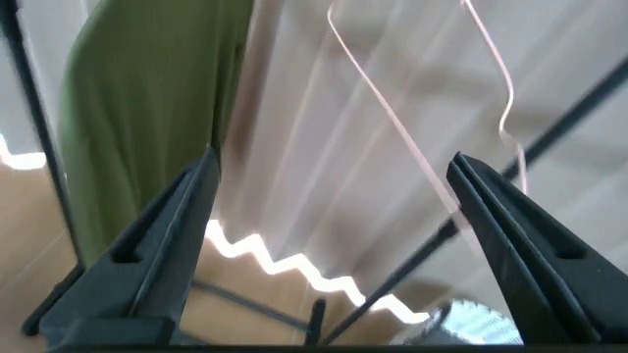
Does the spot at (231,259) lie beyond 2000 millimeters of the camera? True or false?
False
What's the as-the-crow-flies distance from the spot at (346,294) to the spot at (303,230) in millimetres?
309 millimeters
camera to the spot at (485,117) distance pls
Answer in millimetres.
635 millimeters
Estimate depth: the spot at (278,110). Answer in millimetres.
678 millimeters
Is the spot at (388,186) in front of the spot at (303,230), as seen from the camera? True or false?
True
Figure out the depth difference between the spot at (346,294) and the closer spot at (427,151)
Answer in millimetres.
384 millimeters
